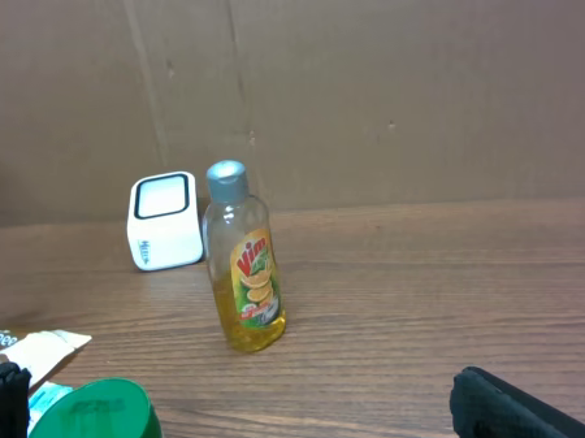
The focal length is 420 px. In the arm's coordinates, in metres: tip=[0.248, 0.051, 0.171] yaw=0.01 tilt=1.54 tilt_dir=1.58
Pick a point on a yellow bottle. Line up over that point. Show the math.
Yellow bottle: at (235, 220)
Going straight down, the gripper lands: below the image
Error right in the image ≈ -0.023 m
Error up in the image ≈ 0.229 m
Image right, in the arm's axes = (cos(yaw), sin(yaw)) = (cos(0.01), sin(0.01)) = (1.000, 0.010)
Image up, in the arm's axes = (-sin(yaw), cos(yaw)) = (-0.010, 1.000)
Move = error right × image right + error up × image up = -0.023 × (1.000, 0.010) + 0.229 × (-0.010, 1.000) = (-0.025, 0.229) m
New position = tip + move = (0.248, 0.051) + (-0.025, 0.229) = (0.223, 0.280) m
Distance to move = √((-0.025)² + 0.229²) = 0.230 m
Lined up already (within 0.02 m)? 0.230 ≥ 0.02, so no
